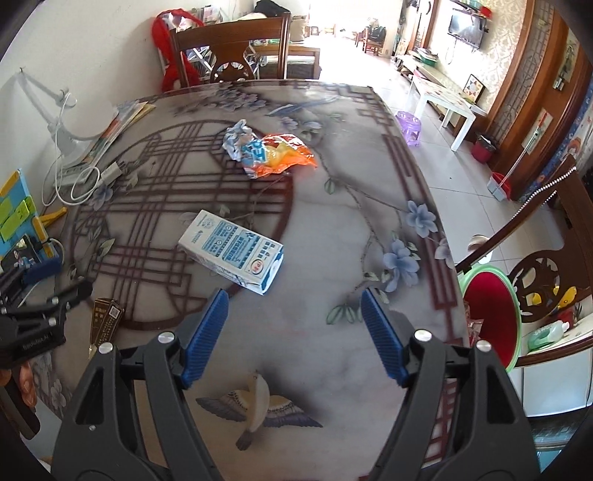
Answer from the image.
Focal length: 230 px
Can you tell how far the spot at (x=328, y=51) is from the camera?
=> 312.1 cm.
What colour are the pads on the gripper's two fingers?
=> Blue
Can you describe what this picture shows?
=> A gripper reaches over a table decorated with flowers and birds, with a small carton and a crumpled wrapper lying on it in a home interior.
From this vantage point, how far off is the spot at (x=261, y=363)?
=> 20.3 cm.
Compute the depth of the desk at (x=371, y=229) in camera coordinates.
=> 29.1 cm.
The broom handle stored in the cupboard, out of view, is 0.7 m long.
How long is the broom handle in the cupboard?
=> 0.7 m
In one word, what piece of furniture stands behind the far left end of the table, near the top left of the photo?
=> Chair
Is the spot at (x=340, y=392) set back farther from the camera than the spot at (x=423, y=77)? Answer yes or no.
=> No.
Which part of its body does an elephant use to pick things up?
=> An elephant uses its trunk to pick things up.
